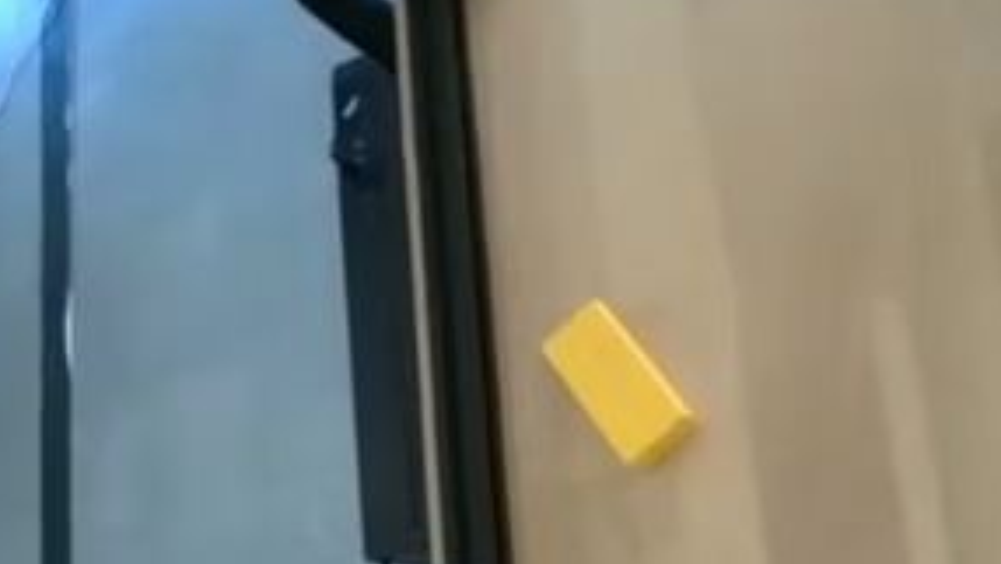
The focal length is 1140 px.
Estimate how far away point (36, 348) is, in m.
1.91
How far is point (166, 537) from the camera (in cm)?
168.4
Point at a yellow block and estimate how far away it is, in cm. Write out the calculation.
Position in the image: (621, 387)
Edge pixels: (568, 324), (667, 447)
Apparent span = sqrt((667 - 568)**2 + (447 - 324)**2) = 158 px
Real span ~ 6.1 cm
Distance from the camera = focal length * real span / apparent span = 1140 * 6.1 / 158 = 44.0 cm
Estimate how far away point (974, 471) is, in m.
0.36
